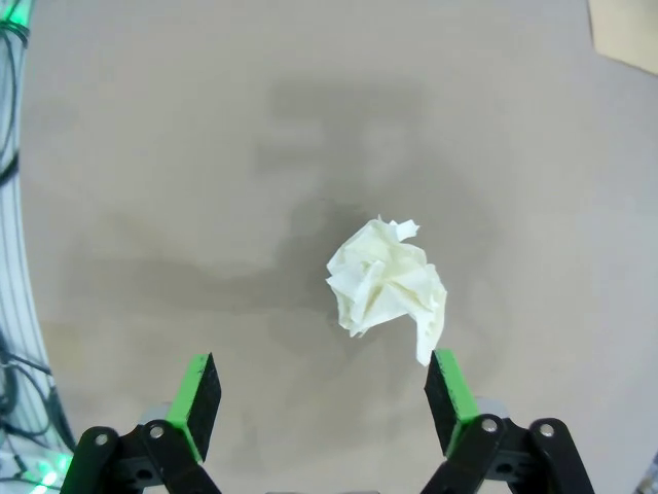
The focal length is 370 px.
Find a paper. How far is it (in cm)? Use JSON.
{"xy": [382, 280], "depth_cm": 17.8}
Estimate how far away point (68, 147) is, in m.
0.183
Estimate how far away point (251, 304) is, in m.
0.206
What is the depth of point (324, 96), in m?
0.180
